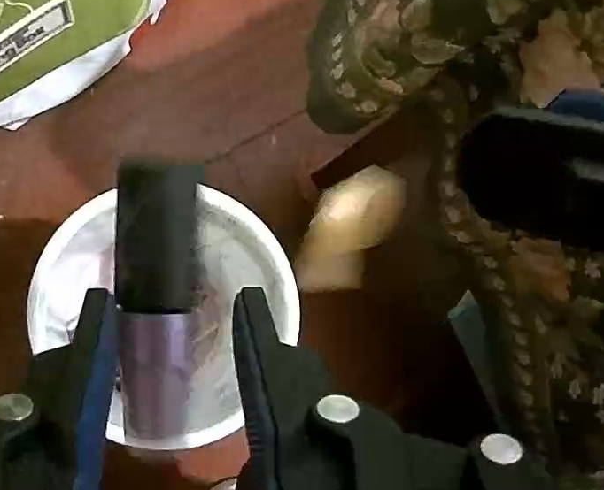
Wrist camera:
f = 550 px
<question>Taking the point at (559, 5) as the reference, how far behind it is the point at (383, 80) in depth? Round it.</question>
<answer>0.08 m.</answer>
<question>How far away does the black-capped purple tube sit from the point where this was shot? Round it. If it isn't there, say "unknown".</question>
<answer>0.12 m.</answer>
